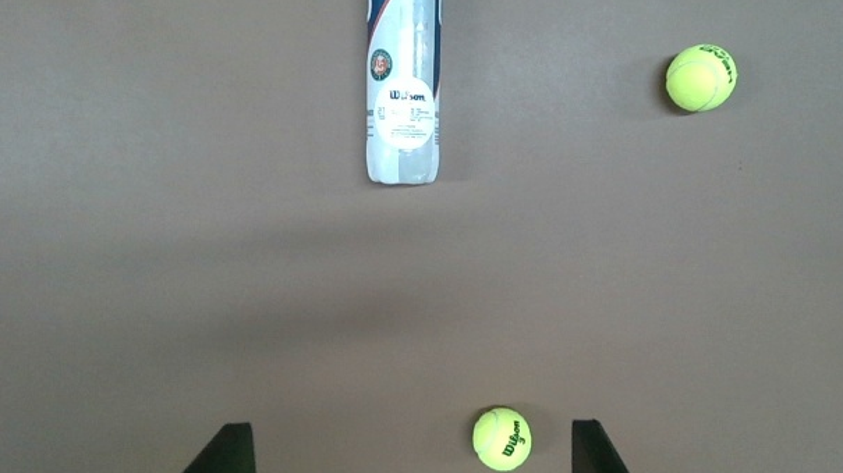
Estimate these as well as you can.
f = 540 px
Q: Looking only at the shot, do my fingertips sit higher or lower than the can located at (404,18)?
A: Lower
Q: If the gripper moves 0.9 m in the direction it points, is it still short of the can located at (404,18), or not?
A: Nope
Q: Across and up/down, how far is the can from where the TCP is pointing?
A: Left by 0.028 m; up by 0.223 m
